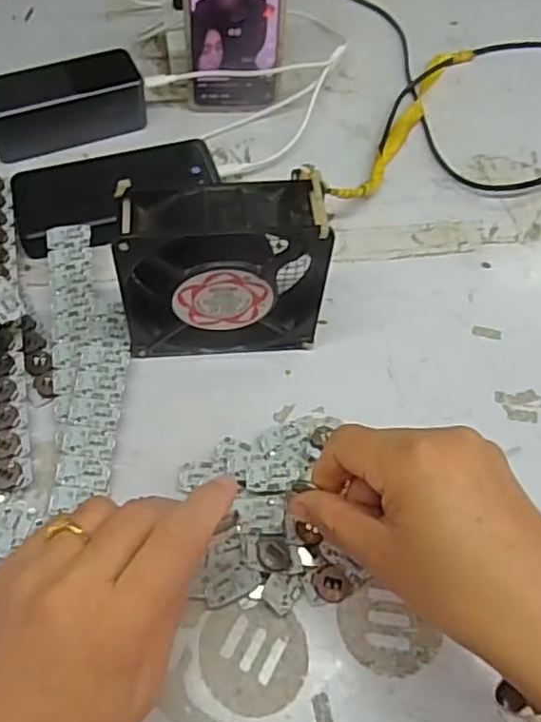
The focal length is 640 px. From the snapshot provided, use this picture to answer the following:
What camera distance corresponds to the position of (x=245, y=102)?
1.827ft

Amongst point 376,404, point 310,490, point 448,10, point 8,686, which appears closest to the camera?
point 8,686

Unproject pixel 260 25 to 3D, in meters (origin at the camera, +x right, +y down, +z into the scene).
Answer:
(-0.008, -0.278, 0.509)

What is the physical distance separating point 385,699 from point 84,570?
0.175m

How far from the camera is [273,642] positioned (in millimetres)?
344

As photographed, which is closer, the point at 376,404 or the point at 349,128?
the point at 376,404

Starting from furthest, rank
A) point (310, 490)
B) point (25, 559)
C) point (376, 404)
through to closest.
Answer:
point (376, 404), point (310, 490), point (25, 559)

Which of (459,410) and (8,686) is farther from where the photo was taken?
(459,410)

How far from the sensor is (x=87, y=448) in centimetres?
37.4

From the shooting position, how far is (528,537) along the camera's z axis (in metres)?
0.263

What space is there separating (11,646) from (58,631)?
0.071ft

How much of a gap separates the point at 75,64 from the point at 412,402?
38.5 centimetres

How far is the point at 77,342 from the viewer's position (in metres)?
0.410

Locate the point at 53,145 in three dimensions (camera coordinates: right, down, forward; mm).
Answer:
(-182, -182, 516)

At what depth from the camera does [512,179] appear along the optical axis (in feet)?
1.760

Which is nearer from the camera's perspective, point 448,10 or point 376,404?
point 376,404

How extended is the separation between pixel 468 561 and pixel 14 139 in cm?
45.3

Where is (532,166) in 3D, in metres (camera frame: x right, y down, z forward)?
(0.221, -0.165, 0.546)

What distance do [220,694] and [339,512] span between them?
4.51 inches

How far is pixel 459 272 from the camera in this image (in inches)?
18.87

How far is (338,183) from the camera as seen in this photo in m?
0.519

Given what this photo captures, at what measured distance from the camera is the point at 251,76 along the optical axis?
0.541 metres

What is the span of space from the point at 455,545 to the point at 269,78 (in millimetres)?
435
